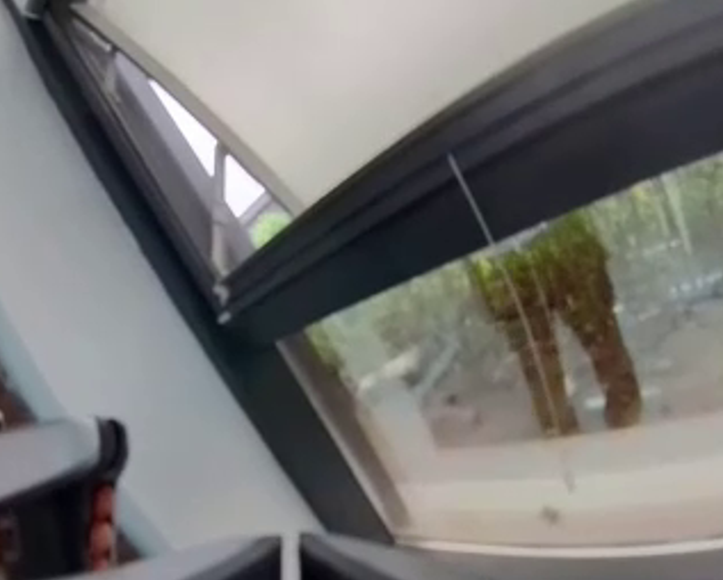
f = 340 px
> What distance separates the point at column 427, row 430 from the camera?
About 73.0 centimetres
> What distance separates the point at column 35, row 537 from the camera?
About 8.8 centimetres
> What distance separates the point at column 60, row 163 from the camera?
About 46.1 centimetres
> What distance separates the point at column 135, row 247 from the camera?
About 51.9 centimetres
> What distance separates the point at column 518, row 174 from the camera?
About 30.5 centimetres
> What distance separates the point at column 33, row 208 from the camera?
About 39.4 centimetres
